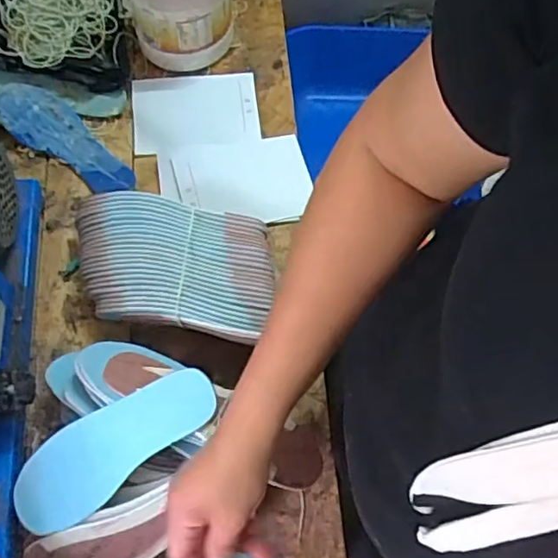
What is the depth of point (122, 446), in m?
0.577
